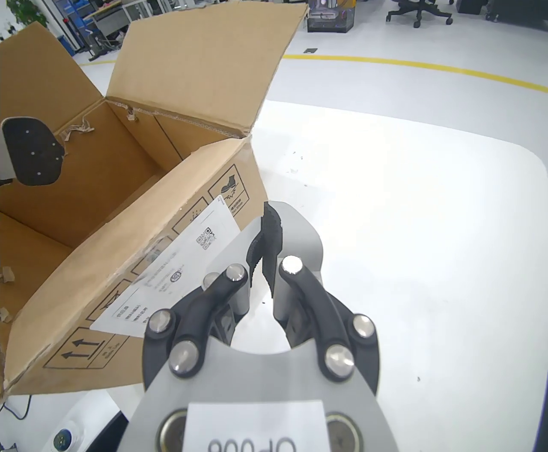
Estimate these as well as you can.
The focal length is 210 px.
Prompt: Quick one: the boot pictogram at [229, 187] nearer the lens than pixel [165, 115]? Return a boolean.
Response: true

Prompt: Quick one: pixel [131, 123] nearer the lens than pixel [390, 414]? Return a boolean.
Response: false

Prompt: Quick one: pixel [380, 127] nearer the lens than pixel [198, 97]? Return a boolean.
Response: false

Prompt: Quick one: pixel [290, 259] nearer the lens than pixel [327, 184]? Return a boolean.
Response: true

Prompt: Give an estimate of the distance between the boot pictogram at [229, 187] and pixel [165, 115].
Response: 13.5 cm

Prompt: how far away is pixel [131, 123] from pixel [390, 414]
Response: 48.9 cm

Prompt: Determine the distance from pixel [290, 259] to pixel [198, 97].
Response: 19.5 cm

